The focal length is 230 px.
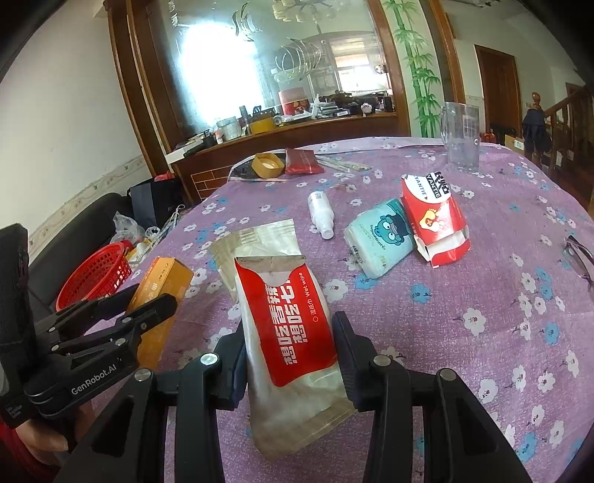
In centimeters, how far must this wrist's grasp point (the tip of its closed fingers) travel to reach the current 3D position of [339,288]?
9.0

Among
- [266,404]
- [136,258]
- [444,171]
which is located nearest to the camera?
[266,404]

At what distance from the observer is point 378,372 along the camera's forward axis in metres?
0.069

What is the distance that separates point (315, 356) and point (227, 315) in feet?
0.463

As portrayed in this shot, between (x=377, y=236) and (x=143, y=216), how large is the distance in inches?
50.84

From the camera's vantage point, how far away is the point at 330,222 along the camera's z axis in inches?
10.58

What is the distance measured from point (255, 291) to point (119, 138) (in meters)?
1.850

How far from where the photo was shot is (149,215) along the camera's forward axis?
1.073 metres

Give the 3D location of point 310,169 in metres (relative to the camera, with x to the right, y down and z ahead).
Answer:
(0.038, -0.194, 0.483)

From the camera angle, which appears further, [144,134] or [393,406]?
[144,134]

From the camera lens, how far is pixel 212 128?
3.403 ft

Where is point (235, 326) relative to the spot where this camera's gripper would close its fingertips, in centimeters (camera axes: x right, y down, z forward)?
(-5.4, 2.9, 7.1)

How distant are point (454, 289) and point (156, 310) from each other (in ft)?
0.821

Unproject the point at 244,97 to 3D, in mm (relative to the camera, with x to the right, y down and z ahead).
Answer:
(-248, -815, 946)

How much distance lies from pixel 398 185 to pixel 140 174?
5.811ft

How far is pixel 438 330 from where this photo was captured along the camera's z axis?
14.4 cm

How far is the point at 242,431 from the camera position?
4.74 inches

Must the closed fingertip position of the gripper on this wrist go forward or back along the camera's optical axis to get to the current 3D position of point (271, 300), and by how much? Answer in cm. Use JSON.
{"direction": "back", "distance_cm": 2.2}

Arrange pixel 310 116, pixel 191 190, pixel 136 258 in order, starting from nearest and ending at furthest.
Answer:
pixel 310 116, pixel 136 258, pixel 191 190

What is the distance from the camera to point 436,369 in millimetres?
121

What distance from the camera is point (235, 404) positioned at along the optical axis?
6.5cm

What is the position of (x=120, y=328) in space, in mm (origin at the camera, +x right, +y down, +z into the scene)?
(-109, 45, 107)

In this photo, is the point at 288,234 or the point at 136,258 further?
the point at 136,258

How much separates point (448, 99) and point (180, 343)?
113.7 centimetres

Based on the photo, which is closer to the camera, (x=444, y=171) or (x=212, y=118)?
(x=444, y=171)

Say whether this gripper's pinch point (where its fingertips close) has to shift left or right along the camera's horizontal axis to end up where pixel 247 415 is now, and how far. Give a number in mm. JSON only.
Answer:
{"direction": "left", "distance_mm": 33}

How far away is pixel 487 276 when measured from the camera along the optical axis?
16.3 centimetres
